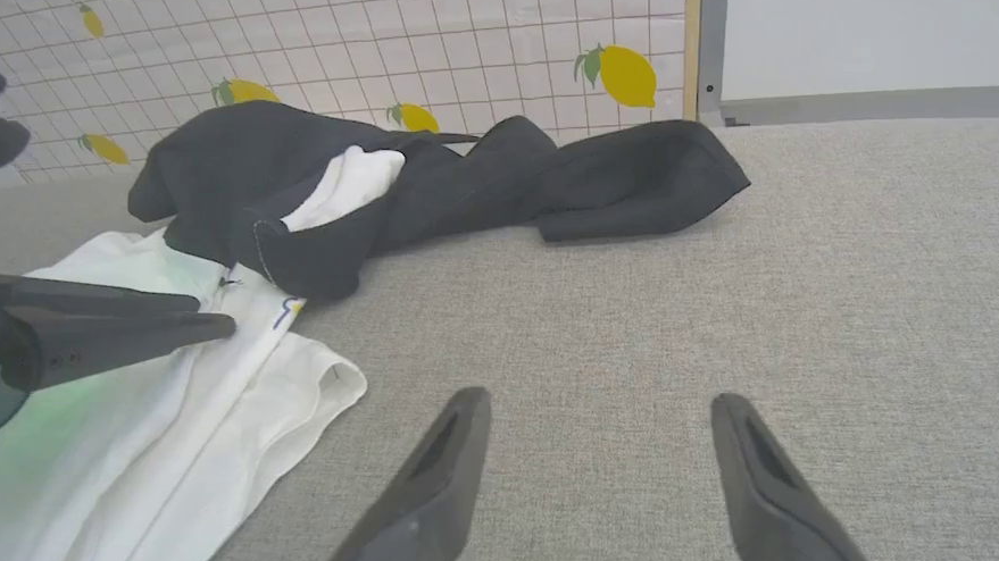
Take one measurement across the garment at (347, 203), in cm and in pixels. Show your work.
Real size ~ 29.7 cm
Endpoints: (130, 193), (699, 220)
Size in pixels = sqrt((699 - 130)**2 + (220 - 193)**2) = 570 px
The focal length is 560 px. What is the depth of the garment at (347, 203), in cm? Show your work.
Depth = focal length * real size / size in pixels = 560 * 29.7 / 570 = 29.2 cm
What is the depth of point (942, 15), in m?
0.817
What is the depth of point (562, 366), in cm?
23.2
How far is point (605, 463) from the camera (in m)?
0.201
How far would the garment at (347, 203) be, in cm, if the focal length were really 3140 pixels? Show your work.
Depth = focal length * real size / size in pixels = 3140 * 29.7 / 570 = 163.6 cm
